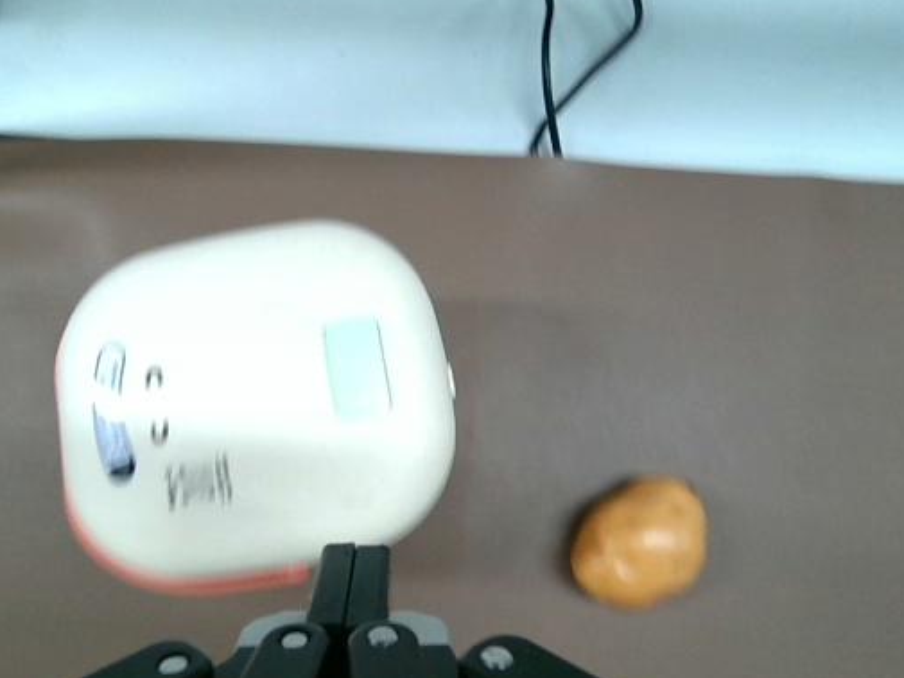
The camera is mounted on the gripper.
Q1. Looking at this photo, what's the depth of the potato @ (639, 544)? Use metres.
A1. 0.423 m

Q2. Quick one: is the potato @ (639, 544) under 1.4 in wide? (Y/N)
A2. N

